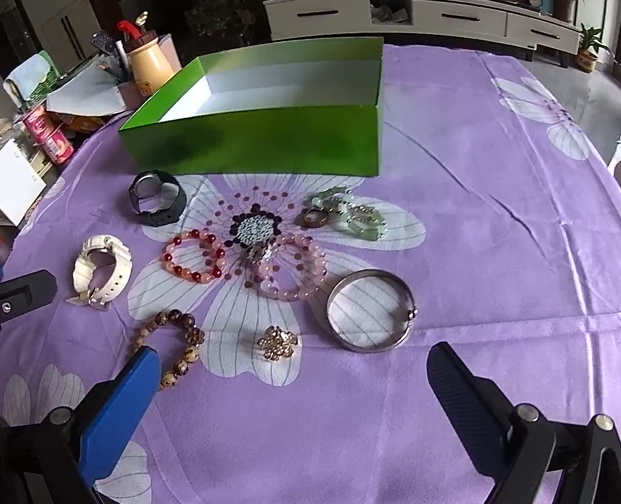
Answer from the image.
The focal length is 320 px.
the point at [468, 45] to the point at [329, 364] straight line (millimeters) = 2078
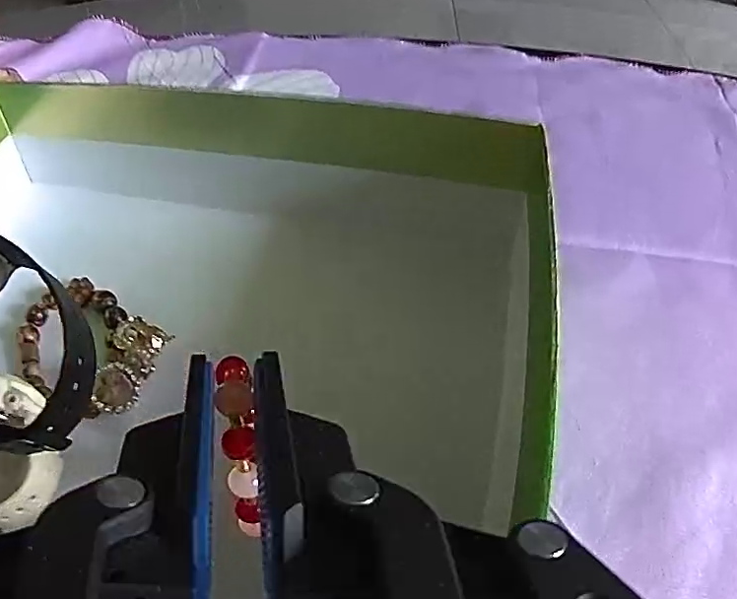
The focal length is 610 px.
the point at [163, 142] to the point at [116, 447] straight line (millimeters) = 144
